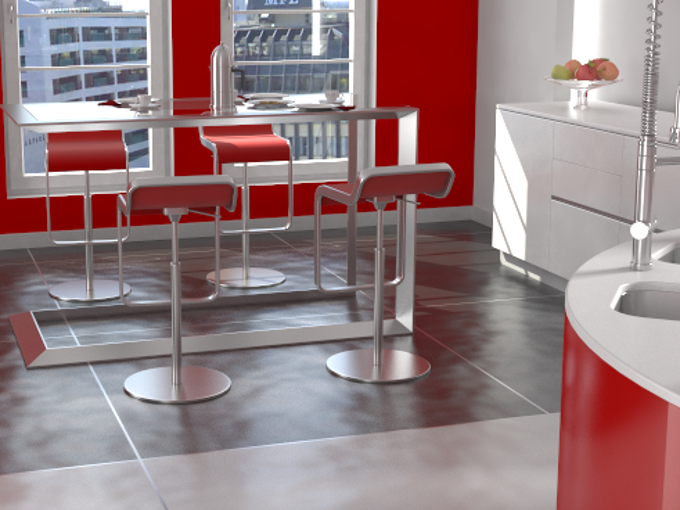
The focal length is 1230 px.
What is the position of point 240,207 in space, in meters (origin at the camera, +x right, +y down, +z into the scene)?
(-0.61, -0.29, 7.54)

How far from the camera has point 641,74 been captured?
660 cm

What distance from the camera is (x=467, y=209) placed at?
8.06m

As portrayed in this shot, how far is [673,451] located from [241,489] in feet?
6.44

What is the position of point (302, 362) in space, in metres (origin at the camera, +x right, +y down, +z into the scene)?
(-0.16, 0.44, 5.08)

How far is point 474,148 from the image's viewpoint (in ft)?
26.3

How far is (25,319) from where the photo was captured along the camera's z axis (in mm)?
5494

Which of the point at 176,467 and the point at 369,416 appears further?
the point at 369,416

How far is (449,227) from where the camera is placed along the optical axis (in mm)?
7823

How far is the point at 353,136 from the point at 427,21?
6.64 ft

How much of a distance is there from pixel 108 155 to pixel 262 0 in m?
2.02

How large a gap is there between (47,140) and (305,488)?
9.65 feet

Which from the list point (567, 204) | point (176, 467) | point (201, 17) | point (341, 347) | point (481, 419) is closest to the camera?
point (176, 467)

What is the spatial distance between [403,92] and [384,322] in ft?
8.53

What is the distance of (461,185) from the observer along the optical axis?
8.04 metres

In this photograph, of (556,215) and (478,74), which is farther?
(478,74)

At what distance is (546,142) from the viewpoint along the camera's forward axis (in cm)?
622

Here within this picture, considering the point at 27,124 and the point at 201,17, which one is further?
the point at 201,17

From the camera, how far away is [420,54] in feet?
25.4

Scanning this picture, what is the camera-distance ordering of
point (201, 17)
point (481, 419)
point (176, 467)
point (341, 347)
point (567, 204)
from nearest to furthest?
point (176, 467) → point (481, 419) → point (341, 347) → point (567, 204) → point (201, 17)

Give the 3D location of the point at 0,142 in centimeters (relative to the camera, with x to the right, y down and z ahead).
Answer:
(-196, -65, 694)

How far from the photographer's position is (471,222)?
8008 mm

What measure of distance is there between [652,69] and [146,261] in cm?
440
